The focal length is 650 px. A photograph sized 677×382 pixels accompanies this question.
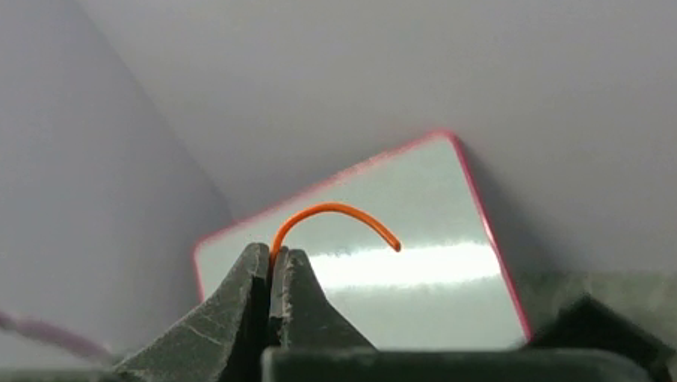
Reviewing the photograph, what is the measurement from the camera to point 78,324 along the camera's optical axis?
0.877m

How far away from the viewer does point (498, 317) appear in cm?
73.4

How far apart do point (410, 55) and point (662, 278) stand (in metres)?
0.395

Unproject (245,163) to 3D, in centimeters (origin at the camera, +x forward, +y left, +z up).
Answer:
(101.6, 14.7, 4.4)

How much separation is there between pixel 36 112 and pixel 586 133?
695mm

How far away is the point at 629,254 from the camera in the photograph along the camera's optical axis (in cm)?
79.6

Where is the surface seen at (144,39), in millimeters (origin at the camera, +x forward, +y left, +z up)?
(923, 283, 220)

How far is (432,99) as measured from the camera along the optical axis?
77.6 centimetres

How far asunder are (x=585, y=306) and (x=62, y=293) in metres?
0.658

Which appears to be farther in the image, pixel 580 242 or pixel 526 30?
pixel 580 242

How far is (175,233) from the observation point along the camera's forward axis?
40.34 inches

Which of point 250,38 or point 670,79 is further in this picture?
point 250,38

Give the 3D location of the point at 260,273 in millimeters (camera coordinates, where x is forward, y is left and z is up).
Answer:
(123, 15, -16)

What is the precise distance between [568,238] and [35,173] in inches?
27.50

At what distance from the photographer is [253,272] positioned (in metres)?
0.121

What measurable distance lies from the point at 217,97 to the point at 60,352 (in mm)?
415

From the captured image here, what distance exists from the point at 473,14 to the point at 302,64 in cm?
24.0

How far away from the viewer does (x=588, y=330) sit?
714 millimetres

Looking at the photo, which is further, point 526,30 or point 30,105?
point 30,105

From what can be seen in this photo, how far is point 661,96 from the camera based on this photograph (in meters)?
0.653

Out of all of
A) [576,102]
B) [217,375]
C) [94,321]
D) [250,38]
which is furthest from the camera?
[94,321]

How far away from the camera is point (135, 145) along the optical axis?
0.978 metres

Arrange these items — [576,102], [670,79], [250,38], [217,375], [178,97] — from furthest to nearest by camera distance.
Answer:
[178,97], [250,38], [576,102], [670,79], [217,375]
